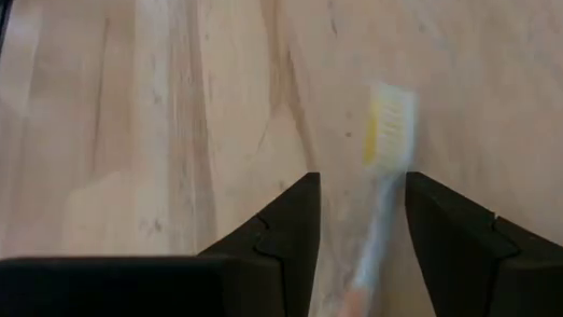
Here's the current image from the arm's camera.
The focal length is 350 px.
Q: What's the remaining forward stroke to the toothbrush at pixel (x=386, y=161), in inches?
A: The approach-axis offset between the TCP and the toothbrush at pixel (x=386, y=161) is 0.7 in.
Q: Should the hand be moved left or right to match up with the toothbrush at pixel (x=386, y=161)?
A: The side of the gripper that the toothbrush at pixel (x=386, y=161) is on is the right.
